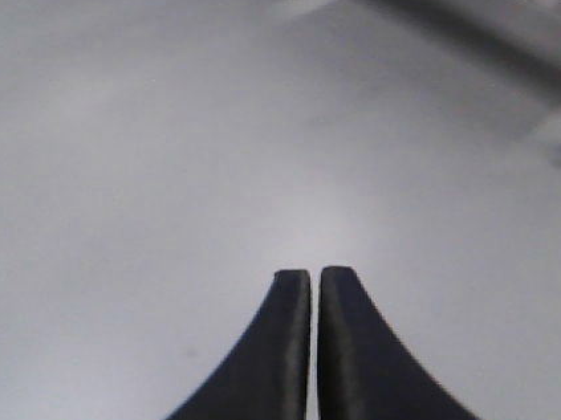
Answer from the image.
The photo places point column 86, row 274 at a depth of 1.37 m.
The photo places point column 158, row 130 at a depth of 1.70 m.
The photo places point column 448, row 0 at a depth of 2.37 m.
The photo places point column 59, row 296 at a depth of 1.33 m.
